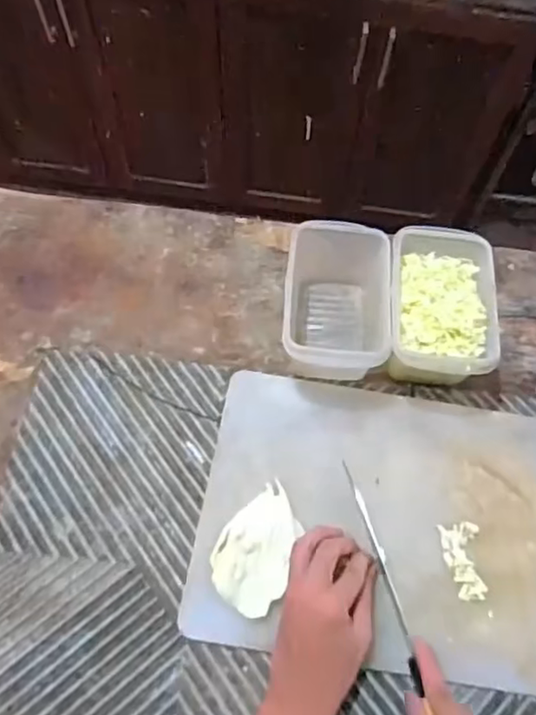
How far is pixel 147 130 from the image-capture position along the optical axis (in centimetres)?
156.7

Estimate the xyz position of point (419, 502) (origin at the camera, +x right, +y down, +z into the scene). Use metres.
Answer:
(0.148, 0.139, 0.600)

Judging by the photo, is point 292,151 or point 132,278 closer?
point 132,278

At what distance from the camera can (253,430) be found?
627 mm

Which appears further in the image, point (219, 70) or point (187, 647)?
point (219, 70)

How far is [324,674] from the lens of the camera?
1.615 ft

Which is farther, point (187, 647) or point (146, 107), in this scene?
point (146, 107)

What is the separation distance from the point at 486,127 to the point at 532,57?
189 mm

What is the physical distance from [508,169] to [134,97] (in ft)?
3.19

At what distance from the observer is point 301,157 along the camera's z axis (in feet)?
4.96

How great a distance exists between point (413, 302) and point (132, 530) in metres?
0.35

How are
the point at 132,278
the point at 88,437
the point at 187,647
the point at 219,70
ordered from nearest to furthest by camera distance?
the point at 187,647 → the point at 88,437 → the point at 132,278 → the point at 219,70

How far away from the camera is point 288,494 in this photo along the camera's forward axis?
0.60 metres

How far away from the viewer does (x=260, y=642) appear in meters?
0.55

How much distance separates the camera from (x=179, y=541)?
0.59 meters

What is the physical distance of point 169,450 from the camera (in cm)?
62.5

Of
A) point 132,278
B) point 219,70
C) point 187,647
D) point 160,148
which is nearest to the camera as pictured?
point 187,647

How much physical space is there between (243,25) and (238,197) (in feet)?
1.64

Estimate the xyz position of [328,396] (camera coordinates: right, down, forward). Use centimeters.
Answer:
(6.4, 3.9, 63.7)

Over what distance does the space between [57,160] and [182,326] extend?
120.3cm

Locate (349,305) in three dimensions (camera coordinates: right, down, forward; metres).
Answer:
(0.095, -0.061, 0.698)

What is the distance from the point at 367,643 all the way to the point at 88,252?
0.51 meters

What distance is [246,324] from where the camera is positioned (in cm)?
69.0
